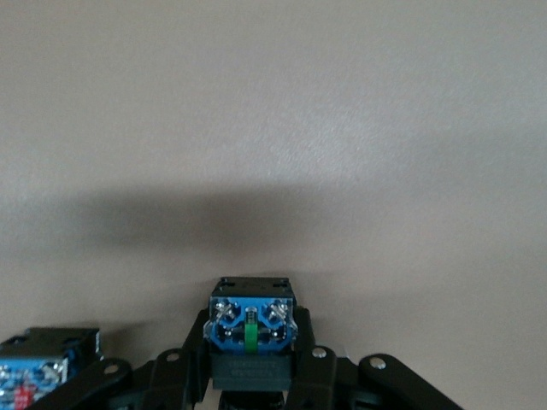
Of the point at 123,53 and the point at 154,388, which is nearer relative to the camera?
the point at 154,388

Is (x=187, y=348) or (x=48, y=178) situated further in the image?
(x=48, y=178)

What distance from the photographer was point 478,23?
15.0 centimetres

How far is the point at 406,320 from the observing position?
15.9 centimetres

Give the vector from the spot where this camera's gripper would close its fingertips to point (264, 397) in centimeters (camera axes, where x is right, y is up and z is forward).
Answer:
(0.6, -1.8, -3.1)

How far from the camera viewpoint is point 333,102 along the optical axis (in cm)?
14.9

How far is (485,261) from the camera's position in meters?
0.16

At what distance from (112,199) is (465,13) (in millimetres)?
180

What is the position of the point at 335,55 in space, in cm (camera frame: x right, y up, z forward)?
(2.7, 6.7, 14.7)

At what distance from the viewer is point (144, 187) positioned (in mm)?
147

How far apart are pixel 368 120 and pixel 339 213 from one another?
4.5cm

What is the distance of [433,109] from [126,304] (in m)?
0.17

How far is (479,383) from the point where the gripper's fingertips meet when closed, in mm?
117

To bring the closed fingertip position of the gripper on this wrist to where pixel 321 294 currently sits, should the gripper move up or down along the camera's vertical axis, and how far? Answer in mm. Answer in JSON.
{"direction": "up", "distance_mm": 18}

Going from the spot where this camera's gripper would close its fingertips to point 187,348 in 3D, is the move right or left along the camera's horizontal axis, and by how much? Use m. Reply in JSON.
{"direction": "left", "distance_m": 0.022}

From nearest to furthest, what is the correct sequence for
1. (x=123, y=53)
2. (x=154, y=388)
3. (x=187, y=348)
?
(x=154, y=388) < (x=187, y=348) < (x=123, y=53)

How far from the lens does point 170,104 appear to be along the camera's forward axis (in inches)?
5.71

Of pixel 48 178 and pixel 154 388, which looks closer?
pixel 154 388

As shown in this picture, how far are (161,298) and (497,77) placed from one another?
0.19 m

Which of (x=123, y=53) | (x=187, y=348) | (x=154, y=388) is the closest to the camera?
(x=154, y=388)

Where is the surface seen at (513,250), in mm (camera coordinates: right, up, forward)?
(116, -22, 160)

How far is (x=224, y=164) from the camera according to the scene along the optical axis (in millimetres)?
149

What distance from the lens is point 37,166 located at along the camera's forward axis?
0.14 meters

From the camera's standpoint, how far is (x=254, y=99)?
0.15m

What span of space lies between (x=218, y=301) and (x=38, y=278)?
8.7 centimetres

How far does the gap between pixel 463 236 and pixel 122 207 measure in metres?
0.16

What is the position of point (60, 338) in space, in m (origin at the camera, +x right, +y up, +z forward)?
(-0.094, -0.058, 0.144)
